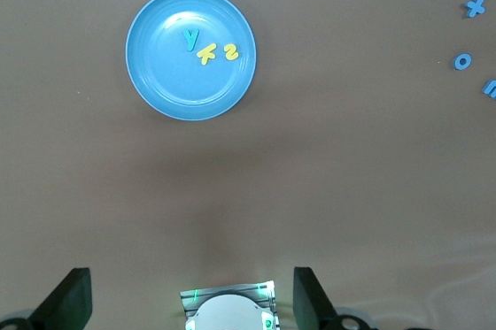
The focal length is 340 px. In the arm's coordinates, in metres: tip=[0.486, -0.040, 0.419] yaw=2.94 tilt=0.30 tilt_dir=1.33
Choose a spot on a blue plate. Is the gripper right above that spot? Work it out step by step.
Blue plate: pixel (189, 42)
Going straight down, the gripper lands at: (211, 85)
Gap right in the picture ≈ -0.030 m
Gap up in the picture ≈ 0.069 m
Picture right, in the arm's axes = (cos(yaw), sin(yaw)) = (cos(2.94), sin(2.94)) = (-0.980, 0.200)
Picture up, in the arm's axes = (-sin(yaw), cos(yaw)) = (-0.200, -0.980)
Move = gap right · picture right + gap up · picture up = -0.030 · (-0.980, 0.200) + 0.069 · (-0.200, -0.980) = (0.016, -0.074) m
Goal = tip + move = (0.486, -0.040) + (0.016, -0.074) = (0.502, -0.114) m
Distance to move = √(0.016² + (-0.074)²) = 0.076 m
Lined up (within 0.02 m)? 0.076 ≥ 0.02, so no
